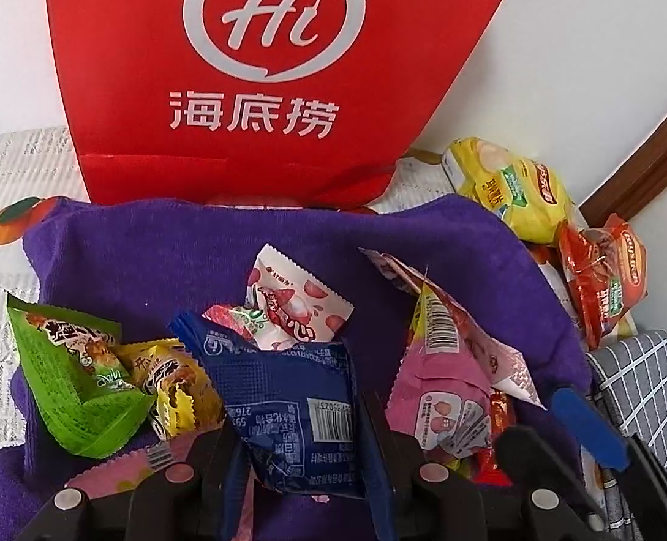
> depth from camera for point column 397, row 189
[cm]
approx. 34.6 centimetres
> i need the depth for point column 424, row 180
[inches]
approx. 14.5 inches
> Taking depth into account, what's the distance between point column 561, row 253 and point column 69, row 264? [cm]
approx. 42.3 centimetres
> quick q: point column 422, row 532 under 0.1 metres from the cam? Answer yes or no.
yes
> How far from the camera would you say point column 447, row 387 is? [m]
approx. 0.163 metres
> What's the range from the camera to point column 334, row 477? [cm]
approx. 9.4 centimetres
